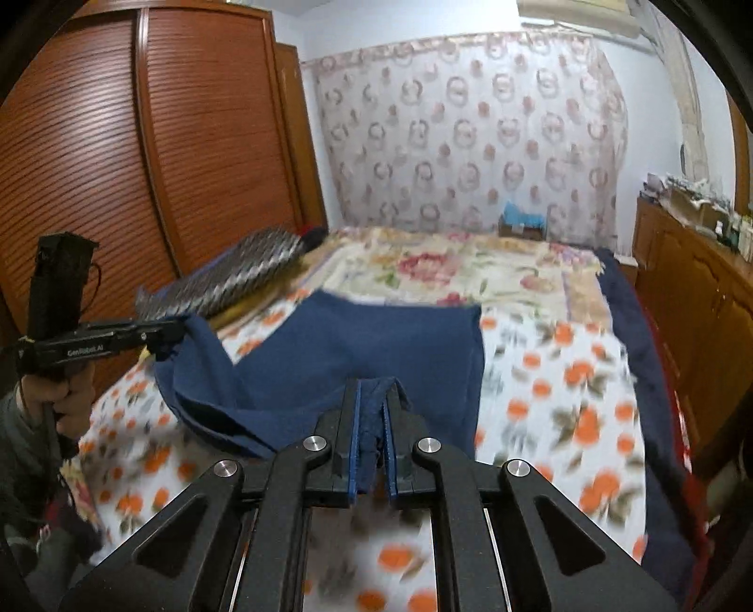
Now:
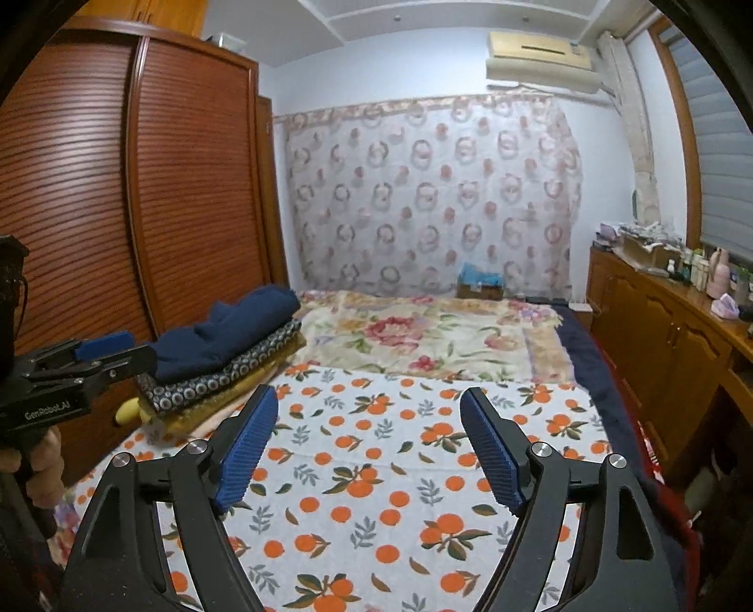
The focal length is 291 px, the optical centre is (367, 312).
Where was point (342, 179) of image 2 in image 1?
[376, 118]
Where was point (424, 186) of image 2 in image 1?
[462, 123]
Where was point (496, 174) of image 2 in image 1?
[537, 113]
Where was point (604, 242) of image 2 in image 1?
[652, 193]
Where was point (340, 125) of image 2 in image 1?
[370, 65]
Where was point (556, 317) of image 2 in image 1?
[597, 264]
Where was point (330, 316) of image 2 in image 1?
[363, 252]
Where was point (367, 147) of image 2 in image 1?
[400, 85]
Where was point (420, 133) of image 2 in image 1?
[455, 70]
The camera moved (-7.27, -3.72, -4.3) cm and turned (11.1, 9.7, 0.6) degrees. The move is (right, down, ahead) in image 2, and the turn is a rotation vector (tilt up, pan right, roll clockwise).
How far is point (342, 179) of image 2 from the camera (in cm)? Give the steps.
Same point in image 1: (376, 118)
Lens distortion: too large to triangulate
Depth ~ 200.9 cm
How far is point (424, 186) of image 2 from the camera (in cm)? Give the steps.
Same point in image 1: (462, 123)
Lens distortion: too large to triangulate
Depth ~ 187.3 cm
